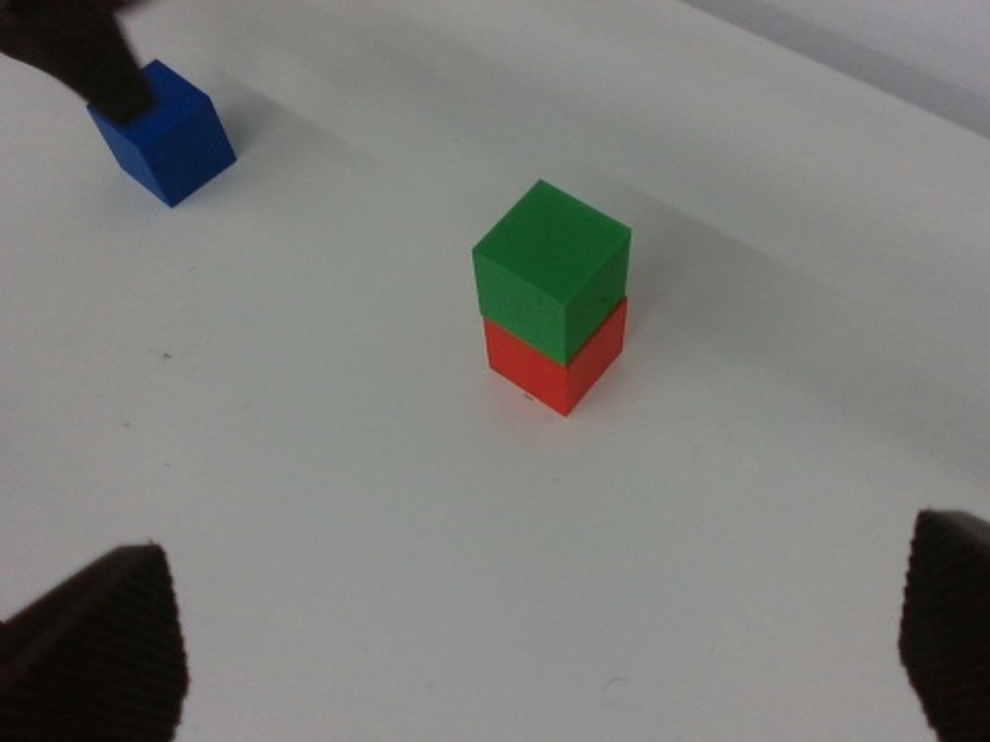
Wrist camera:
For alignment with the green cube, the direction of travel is right.
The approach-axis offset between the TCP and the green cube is 29.0 centimetres.
